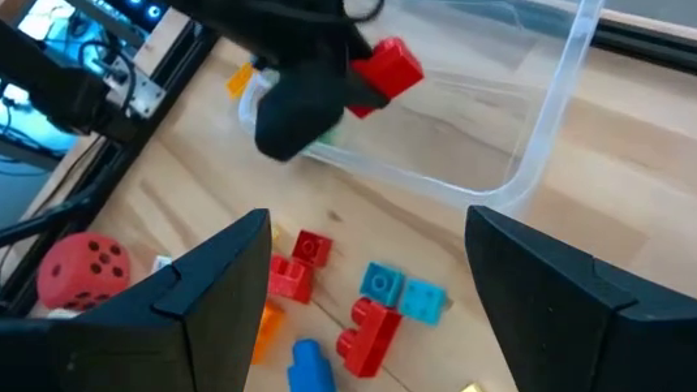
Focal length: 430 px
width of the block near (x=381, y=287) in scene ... 3.6 centimeters
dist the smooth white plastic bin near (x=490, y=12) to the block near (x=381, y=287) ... 31.8 centimeters
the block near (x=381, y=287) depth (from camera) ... 39.6 centimeters
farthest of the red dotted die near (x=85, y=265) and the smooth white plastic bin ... The red dotted die
